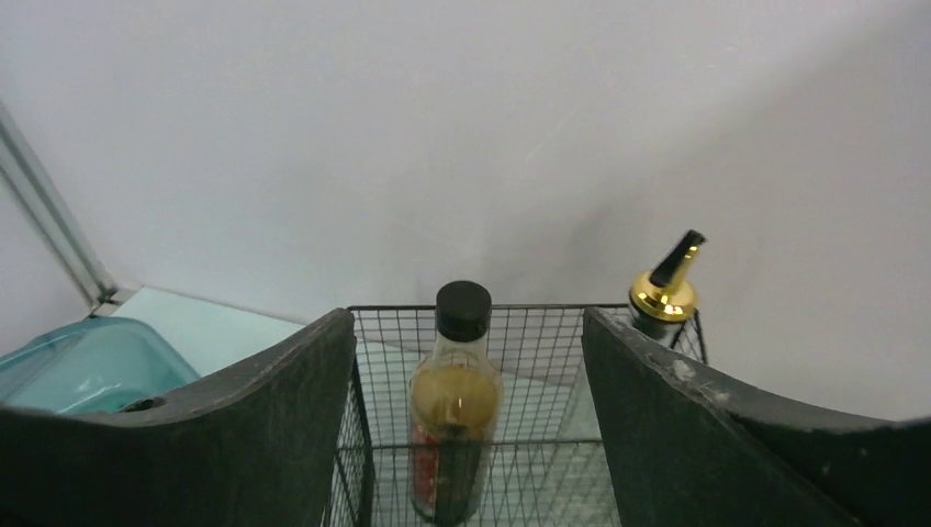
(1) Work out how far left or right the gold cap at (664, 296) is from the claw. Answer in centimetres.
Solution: right: 10.3 cm
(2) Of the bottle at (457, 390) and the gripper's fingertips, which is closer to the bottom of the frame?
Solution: the bottle at (457, 390)
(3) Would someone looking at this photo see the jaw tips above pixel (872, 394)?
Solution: yes
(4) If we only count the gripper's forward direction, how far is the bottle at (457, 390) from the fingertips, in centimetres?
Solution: about 4.6 cm
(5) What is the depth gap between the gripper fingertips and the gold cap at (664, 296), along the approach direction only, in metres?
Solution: about 0.063 m
